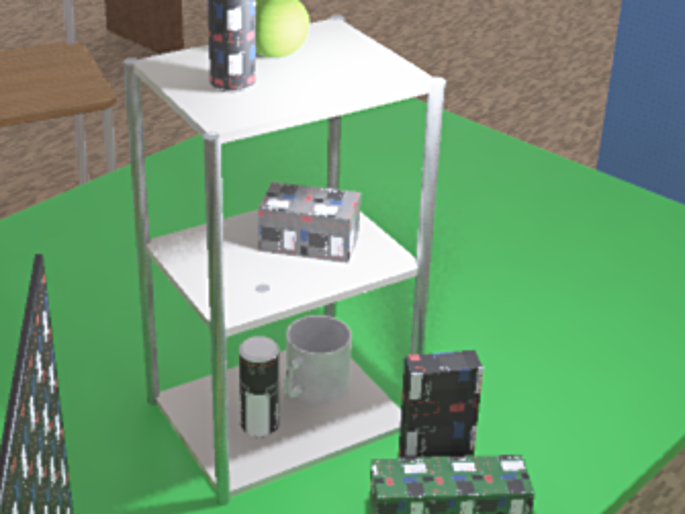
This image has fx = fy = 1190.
The mug at pixel [317, 369] and the box at pixel [450, 496] are 0.28 meters apart.
Along the camera's viewing axis, the mug at pixel [317, 369] is 1.65 meters out.
Between the spot at pixel [201, 406] and the spot at pixel [168, 181], the one more in the foreground is the spot at pixel [201, 406].
The segment joining the spot at pixel [201, 406] and the spot at pixel [168, 181] has a length of 0.67 meters.
From where the picture was taken, the box at pixel [450, 496] is about 1.46 meters away.
The distance separating the spot at pixel [510, 459] and the spot at pixel [342, 371] is roughly 0.27 meters.
